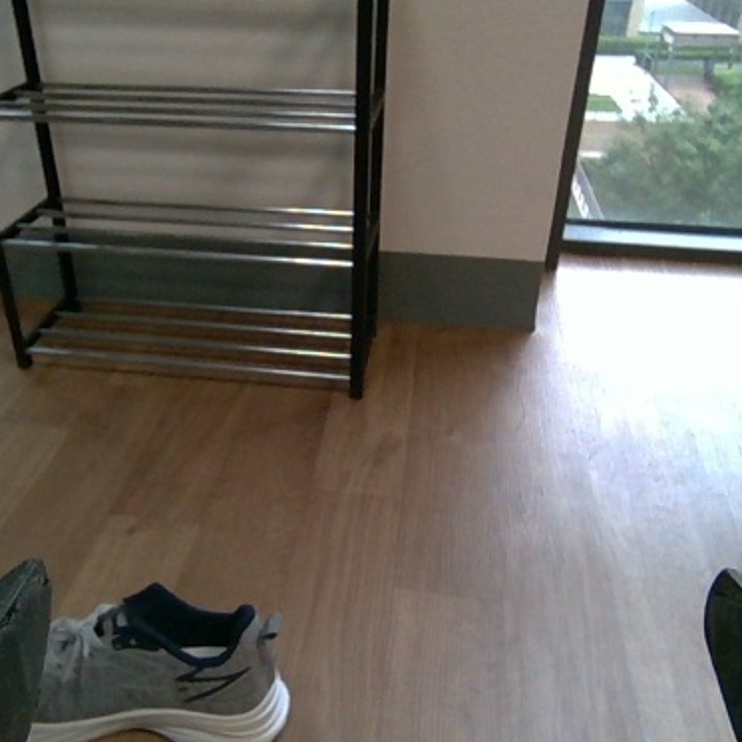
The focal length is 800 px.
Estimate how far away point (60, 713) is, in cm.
64.0
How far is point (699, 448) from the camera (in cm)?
100.7
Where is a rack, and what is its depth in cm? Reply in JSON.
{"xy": [311, 347], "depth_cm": 120.6}
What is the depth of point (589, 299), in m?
1.365
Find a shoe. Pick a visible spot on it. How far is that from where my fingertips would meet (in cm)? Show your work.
Where the fingertips would meet: at (376, 589), depth ≈ 10.0 cm
Shoe: at (170, 669), depth ≈ 62.9 cm
Ahead = object depth - fingertip depth = 62.9 - 10.0 = 52.9 cm
Right of the fingertips ≈ -12.3 cm
Down from the fingertips ≈ 18.3 cm
Straight-line distance = √(ahead² + right² + down²) = √(52.9² + (-12.3)² + 18.3²) = 57.3 cm
